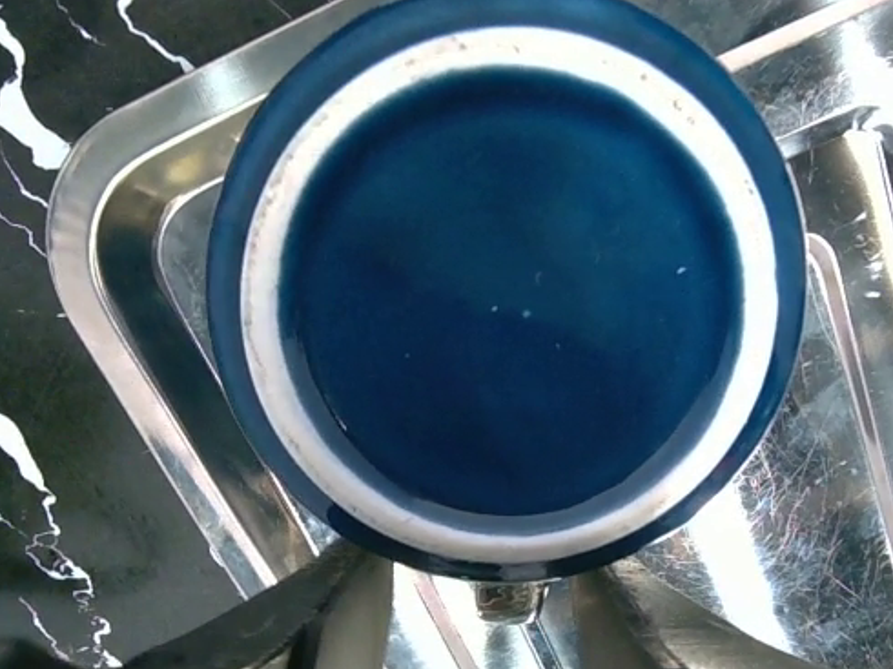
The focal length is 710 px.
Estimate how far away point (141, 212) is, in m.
0.16
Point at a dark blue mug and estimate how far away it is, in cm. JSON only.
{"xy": [505, 245], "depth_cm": 9.2}
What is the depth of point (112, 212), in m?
0.16
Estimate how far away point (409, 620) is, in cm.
20.6
